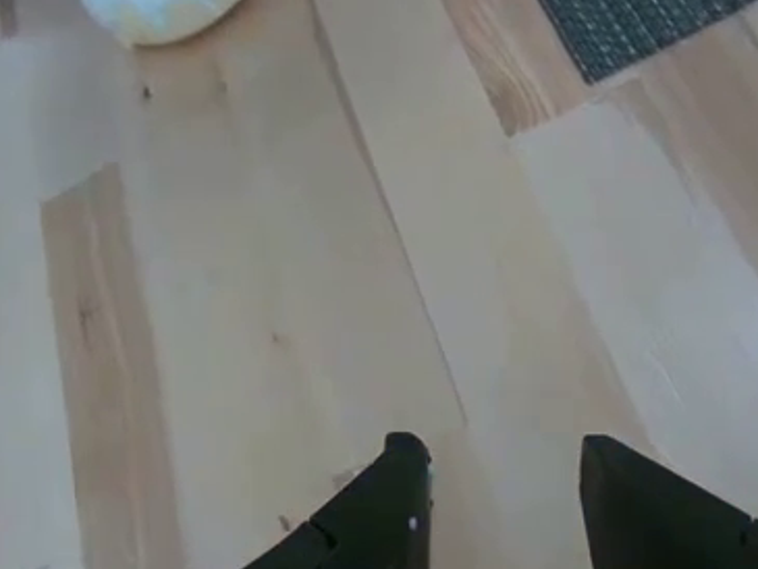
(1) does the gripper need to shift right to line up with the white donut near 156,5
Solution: no
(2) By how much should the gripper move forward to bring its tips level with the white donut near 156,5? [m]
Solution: 0.178m
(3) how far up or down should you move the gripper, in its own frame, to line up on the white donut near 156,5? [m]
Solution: up by 0.086m
